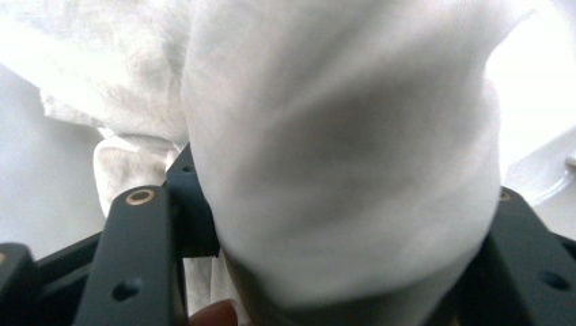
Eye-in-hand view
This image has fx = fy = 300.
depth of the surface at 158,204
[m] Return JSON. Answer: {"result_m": 0.074}
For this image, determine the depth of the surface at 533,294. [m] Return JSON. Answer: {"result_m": 0.050}
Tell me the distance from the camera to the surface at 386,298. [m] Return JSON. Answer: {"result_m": 0.062}
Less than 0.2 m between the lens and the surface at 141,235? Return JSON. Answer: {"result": true}
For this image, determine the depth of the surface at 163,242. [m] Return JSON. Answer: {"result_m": 0.063}
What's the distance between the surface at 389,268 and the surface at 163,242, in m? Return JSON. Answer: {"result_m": 0.048}
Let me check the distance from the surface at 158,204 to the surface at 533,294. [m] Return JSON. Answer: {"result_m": 0.079}
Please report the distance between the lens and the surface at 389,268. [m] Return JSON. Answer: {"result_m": 0.061}
